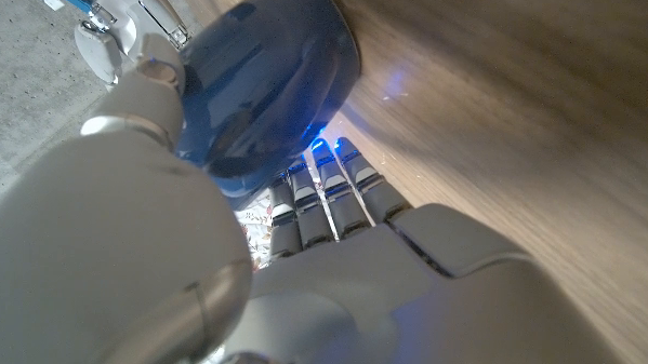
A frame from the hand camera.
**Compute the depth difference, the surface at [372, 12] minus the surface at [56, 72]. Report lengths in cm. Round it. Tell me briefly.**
Just about -52 cm.

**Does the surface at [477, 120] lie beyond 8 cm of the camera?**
yes

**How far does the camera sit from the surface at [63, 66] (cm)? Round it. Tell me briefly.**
I'd estimate 64 cm.

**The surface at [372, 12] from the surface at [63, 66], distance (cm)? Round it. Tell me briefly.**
My estimate is 93 cm.

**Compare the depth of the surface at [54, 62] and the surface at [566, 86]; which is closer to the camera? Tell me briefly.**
The surface at [566, 86].

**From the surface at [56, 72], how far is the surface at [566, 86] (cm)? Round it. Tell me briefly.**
Around 101 cm, point to point.

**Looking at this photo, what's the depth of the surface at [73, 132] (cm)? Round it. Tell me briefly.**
The surface at [73, 132] sits about 74 cm away.

